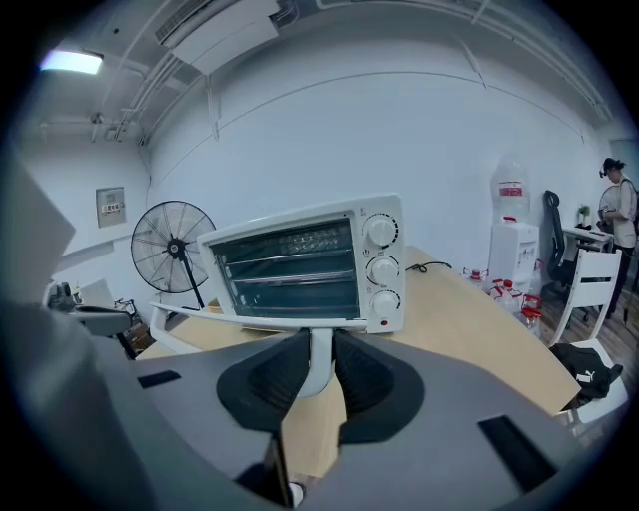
### Now determine: point x=226, y=154 or point x=391, y=153, which is farther from the camera?
Point x=226, y=154

### Estimate depth: point x=431, y=224.
37.0 inches

### Does point x=266, y=170 appear closer to the camera than point x=244, y=263 in this picture?
No

### What's the depth to point x=435, y=179?
33.6 inches

### How far away from the viewer does point x=412, y=215 sit?
37.8 inches

### Work out how far point x=435, y=179 is from point x=244, y=263.
49.6 inches

### Calculate the distance from point x=226, y=154 to point x=391, y=153.
57.1 inches

### Distance between point x=412, y=215 and point x=431, y=224 please
6.4 inches

